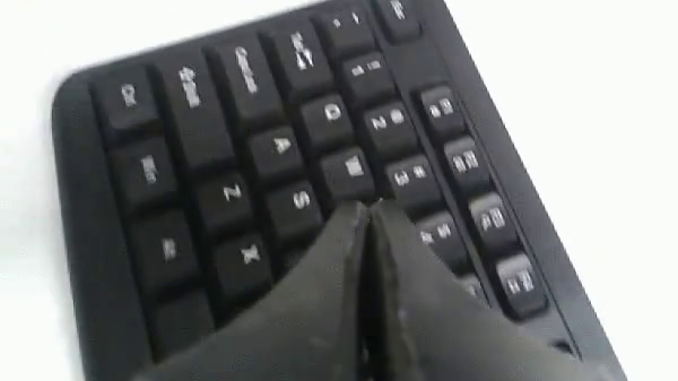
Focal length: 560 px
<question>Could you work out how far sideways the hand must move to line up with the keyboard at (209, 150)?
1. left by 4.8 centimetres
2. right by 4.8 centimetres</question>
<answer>1</answer>
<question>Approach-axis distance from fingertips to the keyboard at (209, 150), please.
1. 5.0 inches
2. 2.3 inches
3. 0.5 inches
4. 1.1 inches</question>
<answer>2</answer>
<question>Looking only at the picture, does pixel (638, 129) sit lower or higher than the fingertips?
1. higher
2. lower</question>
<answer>1</answer>
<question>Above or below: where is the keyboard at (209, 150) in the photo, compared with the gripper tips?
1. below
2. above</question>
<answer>2</answer>
